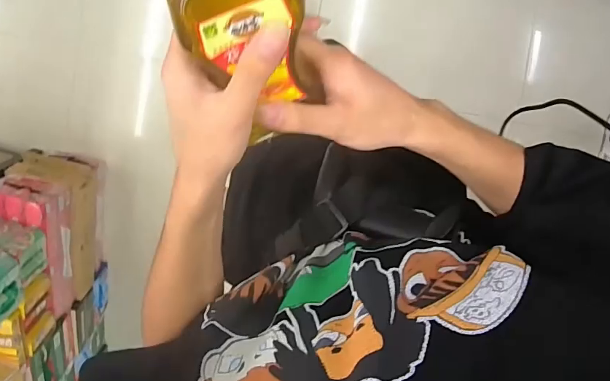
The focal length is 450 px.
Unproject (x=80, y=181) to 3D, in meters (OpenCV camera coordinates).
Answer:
(-0.627, 0.001, 1.154)

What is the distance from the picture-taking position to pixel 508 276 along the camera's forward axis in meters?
0.275

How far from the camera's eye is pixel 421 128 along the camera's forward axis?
0.344m

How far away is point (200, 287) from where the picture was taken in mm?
393

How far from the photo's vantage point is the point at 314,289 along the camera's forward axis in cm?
37.1

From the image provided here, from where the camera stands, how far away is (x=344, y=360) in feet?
0.901

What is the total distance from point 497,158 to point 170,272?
0.975 feet

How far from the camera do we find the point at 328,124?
32.3 cm

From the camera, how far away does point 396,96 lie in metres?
0.338

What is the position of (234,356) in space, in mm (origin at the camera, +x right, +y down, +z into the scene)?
(-52, 134, 338)

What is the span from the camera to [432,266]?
1.134ft

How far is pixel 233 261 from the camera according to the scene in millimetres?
538

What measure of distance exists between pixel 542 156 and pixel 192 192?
1.017 feet

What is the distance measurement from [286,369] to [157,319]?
0.538 feet

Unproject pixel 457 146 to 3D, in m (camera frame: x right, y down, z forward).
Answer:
(0.126, -0.032, 0.356)

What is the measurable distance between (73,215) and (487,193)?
3.634 feet
